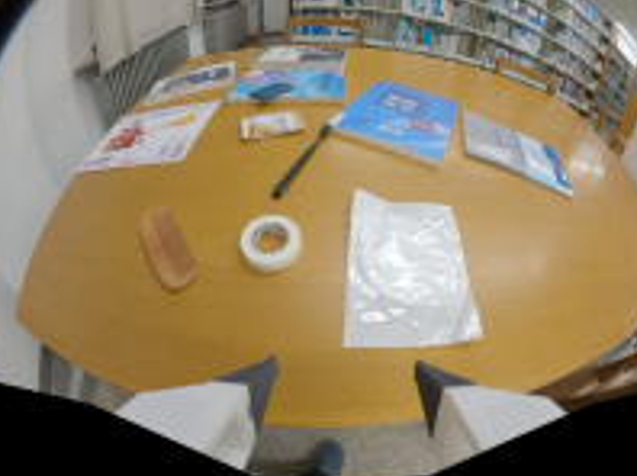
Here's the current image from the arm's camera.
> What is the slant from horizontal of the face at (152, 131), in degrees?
0°
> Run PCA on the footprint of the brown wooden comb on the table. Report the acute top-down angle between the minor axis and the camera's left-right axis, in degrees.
38°
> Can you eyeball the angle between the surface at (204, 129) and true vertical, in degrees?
90°
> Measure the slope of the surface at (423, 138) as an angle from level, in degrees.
1°
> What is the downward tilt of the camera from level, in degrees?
53°
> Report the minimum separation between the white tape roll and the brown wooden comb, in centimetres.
5.4 cm
